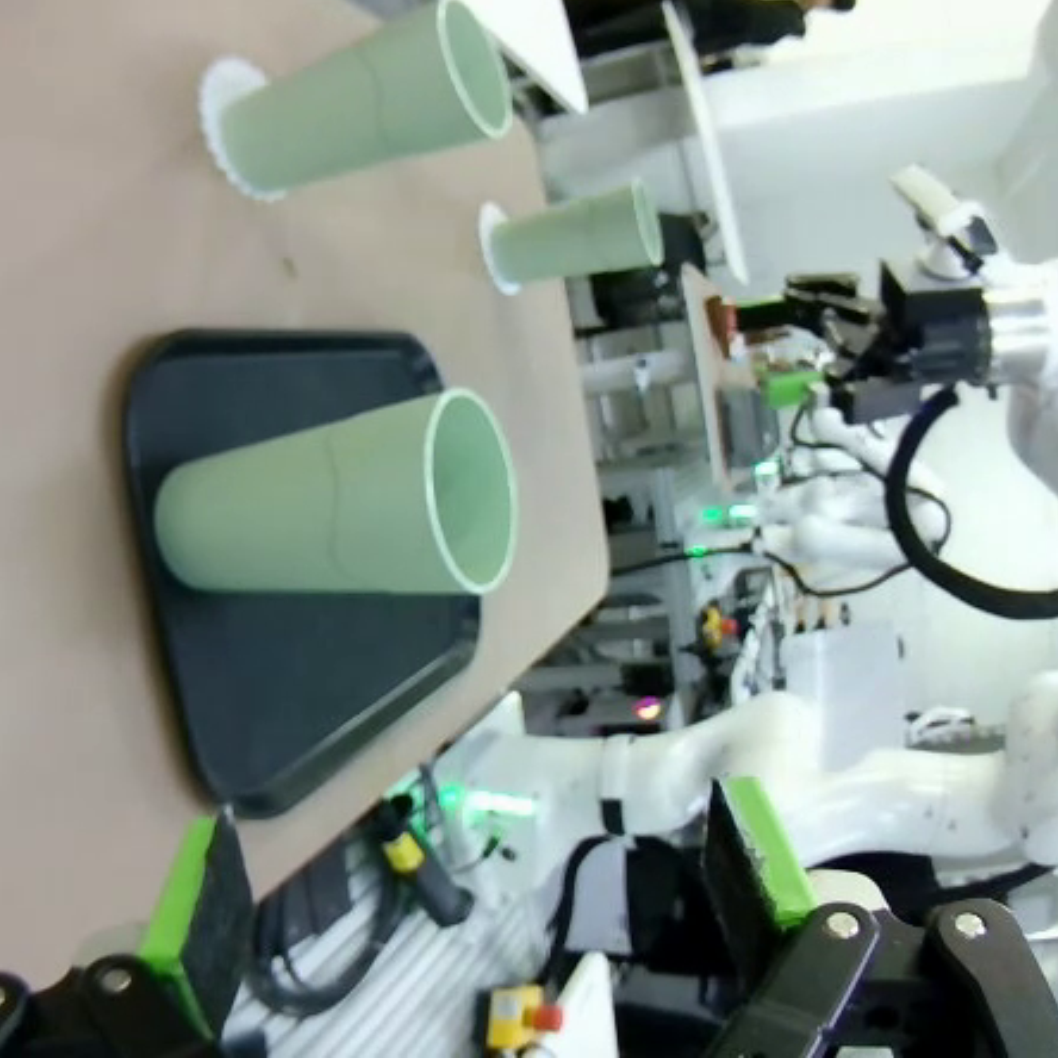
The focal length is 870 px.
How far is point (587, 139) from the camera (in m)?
3.580
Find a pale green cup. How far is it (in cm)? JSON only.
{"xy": [394, 499], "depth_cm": 33.2}
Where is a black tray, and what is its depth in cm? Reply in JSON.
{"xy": [287, 682], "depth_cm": 49.0}
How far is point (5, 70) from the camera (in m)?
0.346
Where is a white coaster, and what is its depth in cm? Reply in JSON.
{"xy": [229, 79], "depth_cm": 50.0}
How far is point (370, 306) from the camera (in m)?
0.625
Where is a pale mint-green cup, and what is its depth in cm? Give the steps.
Pixel: (594, 234)
Edges: (562, 203), (583, 274)
Size in pixels = √((583 − 562)² + (274 − 203)²) = 74 px
Actual size ≈ 7.2 cm
Distance = focal length × actual size ÷ size in pixels = 870 × 7.2 ÷ 74 = 84.6 cm
